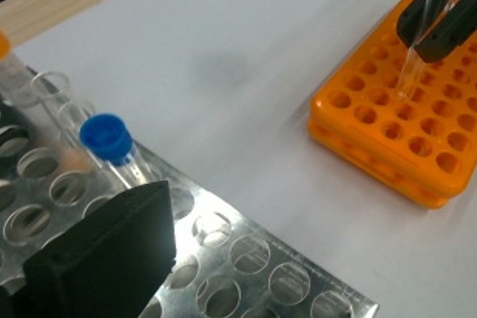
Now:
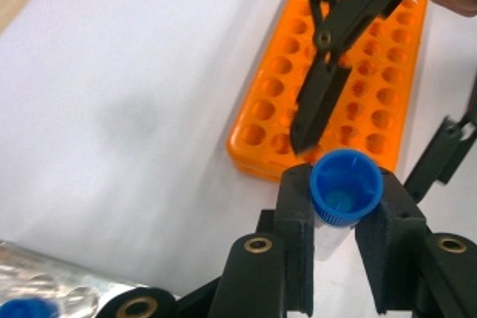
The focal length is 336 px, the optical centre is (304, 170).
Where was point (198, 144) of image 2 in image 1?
[277, 107]
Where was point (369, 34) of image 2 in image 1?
[468, 51]
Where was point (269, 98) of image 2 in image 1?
[362, 74]
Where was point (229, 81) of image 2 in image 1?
[319, 63]
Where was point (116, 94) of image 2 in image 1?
[216, 47]
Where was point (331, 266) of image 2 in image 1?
[378, 256]
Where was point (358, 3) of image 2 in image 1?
out of view
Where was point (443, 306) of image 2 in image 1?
on the gripper
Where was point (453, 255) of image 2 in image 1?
on the gripper
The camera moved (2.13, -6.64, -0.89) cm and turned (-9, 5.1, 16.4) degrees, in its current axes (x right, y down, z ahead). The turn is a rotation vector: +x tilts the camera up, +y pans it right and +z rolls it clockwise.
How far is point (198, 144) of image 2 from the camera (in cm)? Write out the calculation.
Match in image 1: (277, 107)
Lens distortion: small
Without the rotation = (277, 107) rotated by (9, -5.1, -16.4) degrees = (220, 65)
Parallax in y = 65 − 144 = -79 px
Pixels from centre = 65 − 170 = -105 px
Depth = (focal length × move down − pixels from centre × move ahead) ÷ parallax = (336 × (-6.64) − (-105) × (-0.89)) ÷ (-79) = (-2231.04 − 93.45) ÷ (-79) = -2324.49 ÷ (-79) = 29.4 cm
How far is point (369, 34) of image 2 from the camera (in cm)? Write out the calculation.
Match in image 1: (468, 51)
Lens distortion: small
Without the rotation = (468, 51) rotated by (9, -5.1, -16.4) degrees = (395, -47)
Parallax in y = -47 − 34 = -81 px
Pixels from centre = -47 − 170 = -217 px
Depth = (focal length × move down − pixels from centre × move ahead) ÷ parallax = (336 × (-6.64) − (-217) × (-0.89)) ÷ (-81) = (-2231.04 − 193.13) ÷ (-81) = -2424.17 ÷ (-81) = 29.9 cm
